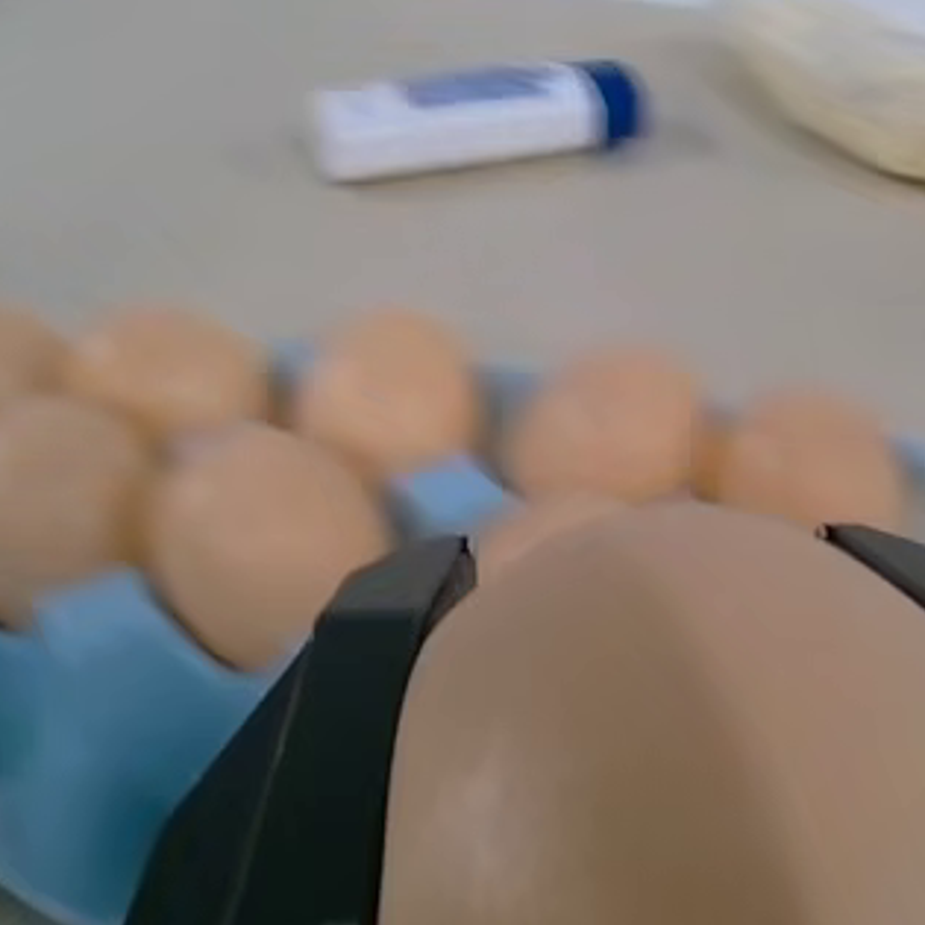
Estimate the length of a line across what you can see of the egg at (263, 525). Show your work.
Actual size ≈ 4.0 cm
Edges: (176, 613), (334, 455)
Apparent size = sqrt((334 - 176)^2 + (613 - 455)^2) = 223 px
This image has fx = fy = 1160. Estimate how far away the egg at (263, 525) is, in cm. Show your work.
Distance = focal length * actual size / apparent size = 1160 * 4.0 / 223 = 20.8 cm
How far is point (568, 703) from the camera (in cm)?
6.4
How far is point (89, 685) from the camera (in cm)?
19.6
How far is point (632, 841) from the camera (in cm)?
6.0
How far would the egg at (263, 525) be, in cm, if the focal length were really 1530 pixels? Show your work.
Distance = focal length * actual size / apparent size = 1530 * 4.0 / 223 = 27.4 cm
